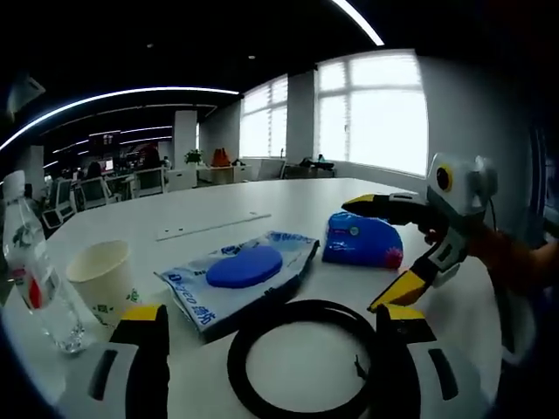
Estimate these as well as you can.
Please give distance of the spot at pixel (155, 319) from the spot at pixel (246, 209). Report lengths in centimeters.
49.7 centimetres
Report the depth value at the spot at pixel (308, 243). Report lengths in centimeters.
27.0 centimetres
Which sits closer to the camera, the spot at pixel (191, 303) or the spot at pixel (155, 319), in this frame?
The spot at pixel (155, 319)
Need the closer of the spot at pixel (293, 231) and the spot at pixel (340, 353) to the camera.
The spot at pixel (340, 353)
Which one is deeper in the image, the spot at pixel (246, 209) or the spot at pixel (167, 195)?
The spot at pixel (167, 195)
Say how far the spot at pixel (167, 195) is from the spot at pixel (308, 243). Report lengths in centimeters.
78.4 centimetres
